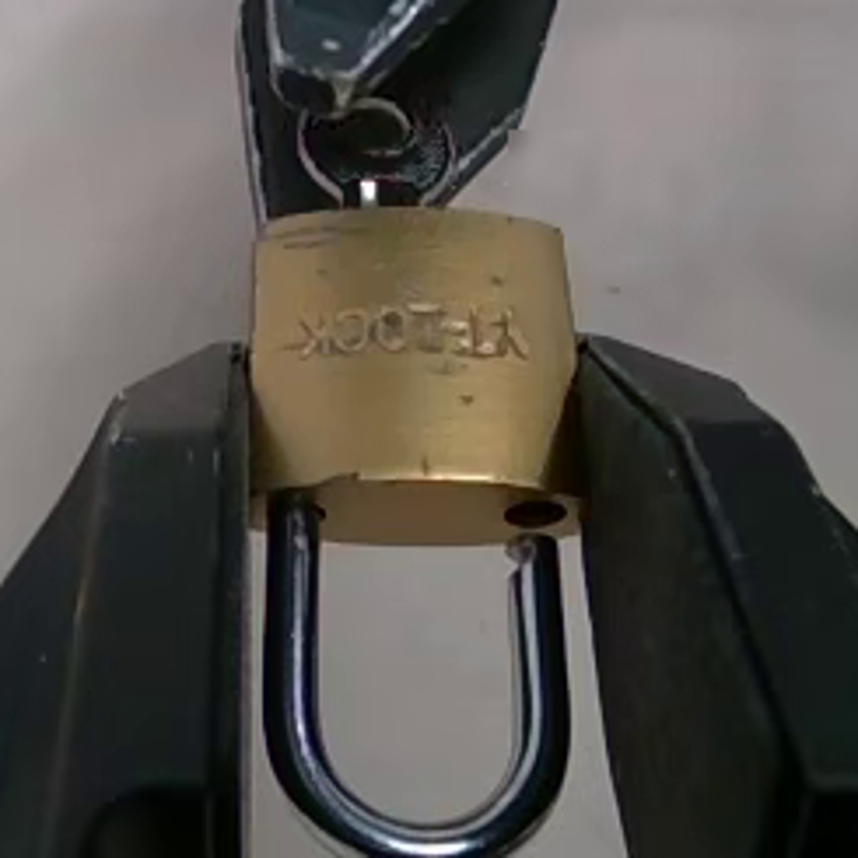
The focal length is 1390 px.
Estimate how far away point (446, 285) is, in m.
0.093
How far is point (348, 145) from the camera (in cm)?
10.4
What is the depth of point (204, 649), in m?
0.065
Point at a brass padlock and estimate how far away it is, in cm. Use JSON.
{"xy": [411, 330], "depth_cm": 9.1}
